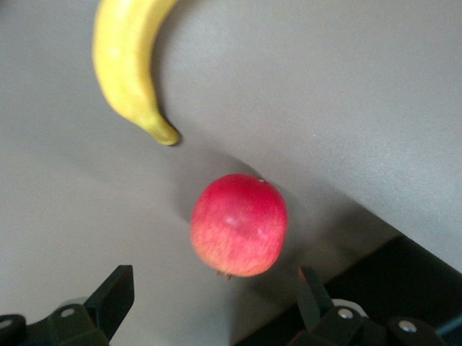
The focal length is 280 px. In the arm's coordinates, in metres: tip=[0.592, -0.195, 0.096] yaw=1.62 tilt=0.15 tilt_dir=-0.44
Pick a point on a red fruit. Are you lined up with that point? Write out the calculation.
Red fruit: at (239, 225)
Where the gripper would land: (221, 256)
Offset right in the picture: about 0.013 m
Offset up in the picture: about 0.023 m
Picture right, in the arm's axes = (cos(yaw), sin(yaw)) = (cos(1.62), sin(1.62)) = (-0.049, 0.999)
Picture up, in the arm's axes = (-sin(yaw), cos(yaw)) = (-0.999, -0.049)
Move = offset right * picture right + offset up * picture up = 0.013 * (-0.049, 0.999) + 0.023 * (-0.999, -0.049) = (-0.024, 0.012) m
Target = tip + move = (0.592, -0.195) + (-0.024, 0.012) = (0.568, -0.183) m
Length of the move = sqrt((-0.024)^2 + 0.012^2) = 0.027 m
Lined up (within 0.02 m)? 0.027 >= 0.02, so no
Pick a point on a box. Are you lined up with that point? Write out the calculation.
Box: at (411, 289)
Where the gripper would land: (221, 256)
Offset right in the picture: about 0.135 m
Offset up in the picture: about -0.029 m
Picture right, in the arm's axes = (cos(yaw), sin(yaw)) = (cos(1.62), sin(1.62)) = (-0.049, 0.999)
Picture up, in the arm's axes = (-sin(yaw), cos(yaw)) = (-0.999, -0.049)
Move = offset right * picture right + offset up * picture up = 0.135 * (-0.049, 0.999) + (-0.029) * (-0.999, -0.049) = (0.022, 0.136) m
Target = tip + move = (0.592, -0.195) + (0.022, 0.136) = (0.614, -0.059) m
Length of the move = sqrt(0.022^2 + 0.136^2) = 0.138 m
Lined up (within 0.02 m)? 0.138 >= 0.02, so no
